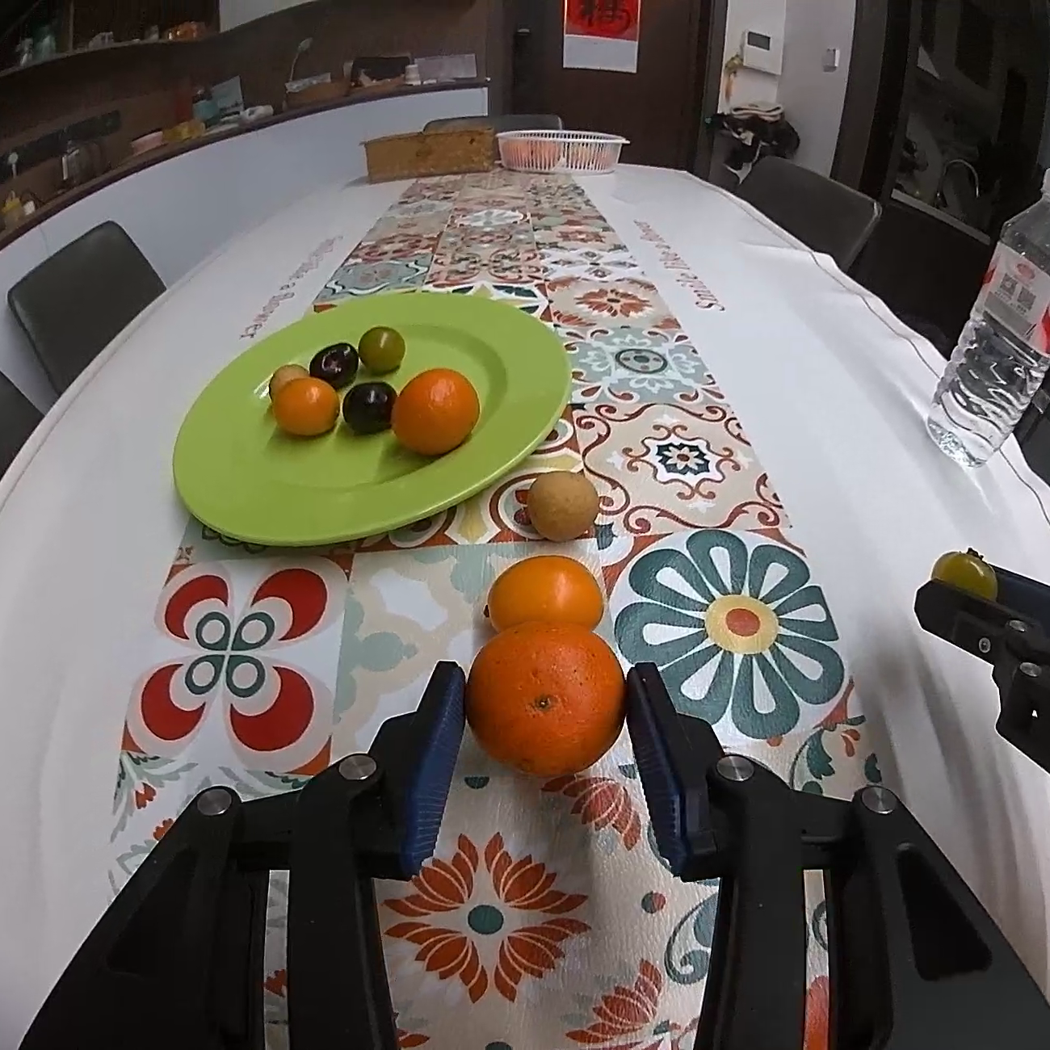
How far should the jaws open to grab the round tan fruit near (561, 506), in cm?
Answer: I'd say 2.9 cm.
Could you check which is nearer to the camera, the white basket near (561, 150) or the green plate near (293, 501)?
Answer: Should be the green plate.
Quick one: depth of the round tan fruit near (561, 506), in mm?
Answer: 184 mm, roughly.
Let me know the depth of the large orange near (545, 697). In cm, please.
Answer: Roughly 10.7 cm from the viewpoint.
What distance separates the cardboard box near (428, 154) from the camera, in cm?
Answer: About 71.7 cm.
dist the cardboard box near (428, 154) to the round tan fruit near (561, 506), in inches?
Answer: It comes to 37.2 in.
